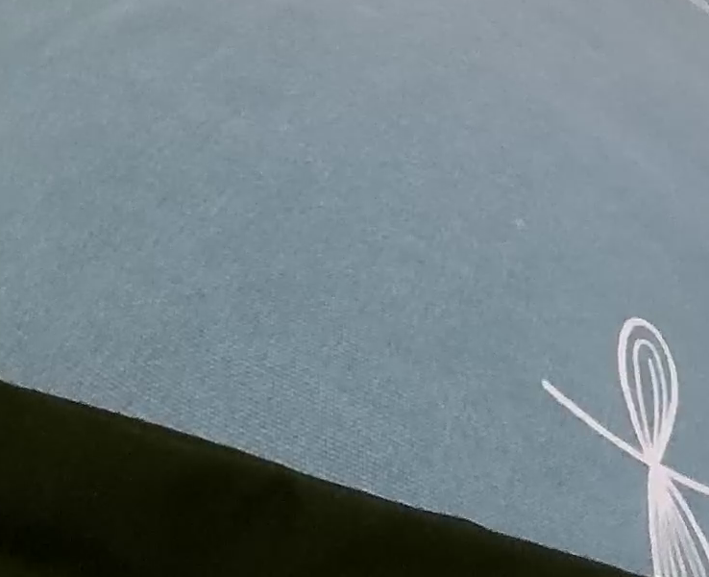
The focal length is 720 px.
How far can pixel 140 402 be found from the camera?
0.172 meters

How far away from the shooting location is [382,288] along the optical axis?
0.221m

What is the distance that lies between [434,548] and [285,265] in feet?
0.325

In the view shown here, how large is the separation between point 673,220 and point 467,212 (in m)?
0.120

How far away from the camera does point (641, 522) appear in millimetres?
196

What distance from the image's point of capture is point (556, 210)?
282 millimetres

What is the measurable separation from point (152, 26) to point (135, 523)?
21.4 cm

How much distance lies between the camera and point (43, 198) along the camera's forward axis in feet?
0.669

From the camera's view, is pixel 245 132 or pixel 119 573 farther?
pixel 245 132

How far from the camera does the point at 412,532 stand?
0.150 metres

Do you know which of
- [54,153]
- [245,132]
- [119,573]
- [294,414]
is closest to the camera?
[119,573]

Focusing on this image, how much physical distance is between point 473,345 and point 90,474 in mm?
124

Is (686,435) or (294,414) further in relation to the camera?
(686,435)

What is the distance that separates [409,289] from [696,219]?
183 mm

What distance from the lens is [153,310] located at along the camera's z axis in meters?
0.191

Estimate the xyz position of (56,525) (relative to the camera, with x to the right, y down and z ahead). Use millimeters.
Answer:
(-63, 45, 133)

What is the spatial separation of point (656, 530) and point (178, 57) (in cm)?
24.3

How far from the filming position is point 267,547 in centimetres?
14.3

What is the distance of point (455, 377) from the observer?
0.208 meters

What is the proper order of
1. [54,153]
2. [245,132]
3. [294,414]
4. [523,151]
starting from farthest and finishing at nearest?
[523,151] → [245,132] → [54,153] → [294,414]

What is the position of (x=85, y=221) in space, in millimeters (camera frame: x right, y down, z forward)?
(-80, -22, 203)

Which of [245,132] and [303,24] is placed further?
[303,24]

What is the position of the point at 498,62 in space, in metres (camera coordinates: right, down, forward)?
(0.069, -0.118, 0.349)
